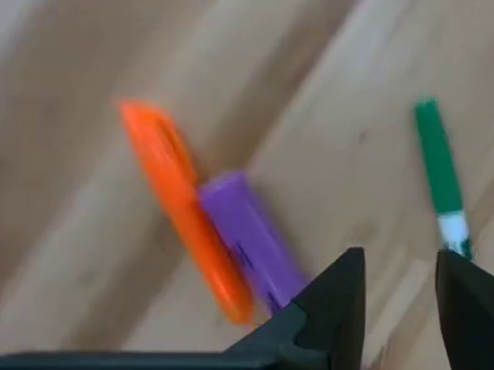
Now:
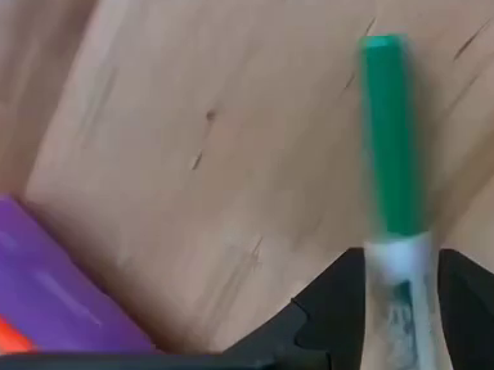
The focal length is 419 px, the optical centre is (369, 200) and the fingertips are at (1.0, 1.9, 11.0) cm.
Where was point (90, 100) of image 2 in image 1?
[295, 122]
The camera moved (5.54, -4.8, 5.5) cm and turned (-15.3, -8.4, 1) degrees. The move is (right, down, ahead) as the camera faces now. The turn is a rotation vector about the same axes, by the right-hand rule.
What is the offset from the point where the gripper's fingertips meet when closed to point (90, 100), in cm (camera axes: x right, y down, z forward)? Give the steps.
In image 1: (295, 122)
Lens distortion: small
Without the rotation = (295, 122) rotated by (15.3, 8.4, -1) degrees = (351, 0)
Parallax in x = 351 - 90 = 261 px
Pixels from centre = 351 - 369 = -18 px
Depth = (focal length × move right - pixels from centre × move ahead) / parallax = (419 × 5.54 - (-18) × 5.5) / 261 = (2321.26 - (-99)) / 261 = 2420.26 / 261 = 9.3 cm
Right of the camera = (x - centre x) × depth / focal length = (90 - 369) × 9.3 / 419 = -6.2 cm
Down from the camera = (y - centre y) × depth / focal length = (100 - 200) × 9.3 / 419 = -2.2 cm
Offset = (right, down, depth) - fingertips = (-6.2, -2.2, 9.3) - (1.0, 1.9, 11.0) = (-7.2, -4.1, -1.7) cm
Is that point where the fingertips would close? no
